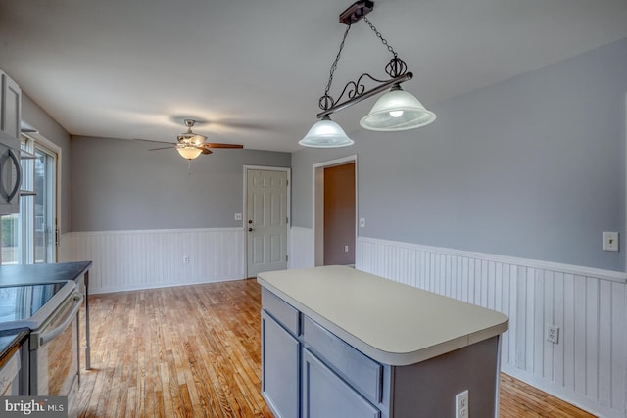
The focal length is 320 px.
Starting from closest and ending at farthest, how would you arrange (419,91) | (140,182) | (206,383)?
1. (206,383)
2. (419,91)
3. (140,182)

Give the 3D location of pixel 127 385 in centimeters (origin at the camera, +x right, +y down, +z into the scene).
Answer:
(-137, 130, 236)

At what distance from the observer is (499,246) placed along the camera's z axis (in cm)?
264

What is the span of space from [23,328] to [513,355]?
3.08 metres

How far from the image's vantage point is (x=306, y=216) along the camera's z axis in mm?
5613

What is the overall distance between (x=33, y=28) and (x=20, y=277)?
1.46 metres

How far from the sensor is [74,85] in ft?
8.82

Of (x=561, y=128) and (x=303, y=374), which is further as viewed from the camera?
(x=561, y=128)

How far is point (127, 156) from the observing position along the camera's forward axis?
16.1 feet

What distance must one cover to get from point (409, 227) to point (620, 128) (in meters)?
1.86

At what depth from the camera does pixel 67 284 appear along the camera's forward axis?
1768mm

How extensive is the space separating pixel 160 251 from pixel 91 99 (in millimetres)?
2725

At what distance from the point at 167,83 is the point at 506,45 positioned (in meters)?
2.50

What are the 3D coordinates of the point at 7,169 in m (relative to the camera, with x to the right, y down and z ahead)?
(-1.62, -0.21, 1.69)

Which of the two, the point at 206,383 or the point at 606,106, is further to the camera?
the point at 206,383

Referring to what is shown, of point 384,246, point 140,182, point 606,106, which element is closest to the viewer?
point 606,106

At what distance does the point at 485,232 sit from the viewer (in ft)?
8.98

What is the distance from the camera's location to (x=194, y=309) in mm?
4051

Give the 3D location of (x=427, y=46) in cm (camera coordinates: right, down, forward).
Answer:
(73, -104, 206)

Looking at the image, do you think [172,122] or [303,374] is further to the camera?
[172,122]

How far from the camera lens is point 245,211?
5.70 metres

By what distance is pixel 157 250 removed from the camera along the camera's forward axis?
510 cm

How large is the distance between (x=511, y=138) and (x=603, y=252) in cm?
100
